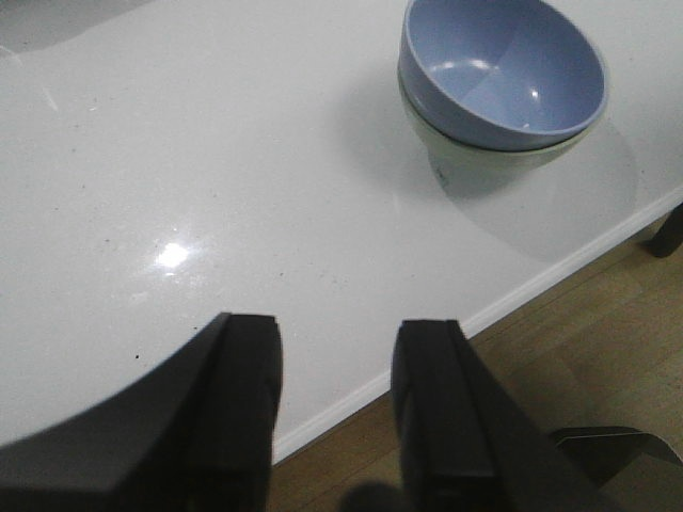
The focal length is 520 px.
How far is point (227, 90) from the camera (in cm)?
41.8
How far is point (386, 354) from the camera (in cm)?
31.4
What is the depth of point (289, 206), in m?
0.365
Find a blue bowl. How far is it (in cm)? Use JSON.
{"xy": [502, 74], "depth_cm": 38.3}
